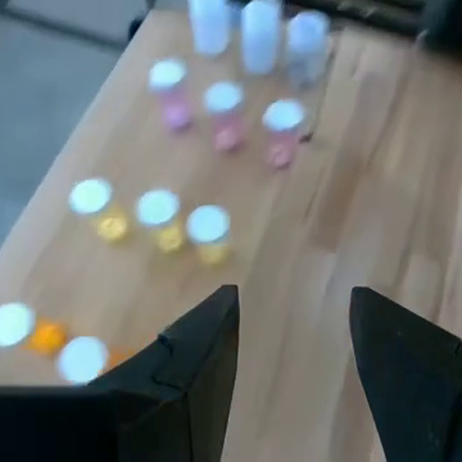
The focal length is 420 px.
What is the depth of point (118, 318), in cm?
31.1
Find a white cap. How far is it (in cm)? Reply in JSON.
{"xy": [12, 320], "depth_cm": 24.8}
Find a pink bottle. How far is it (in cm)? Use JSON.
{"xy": [282, 117], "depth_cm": 31.5}
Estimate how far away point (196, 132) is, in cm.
37.3
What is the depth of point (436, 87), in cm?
59.6
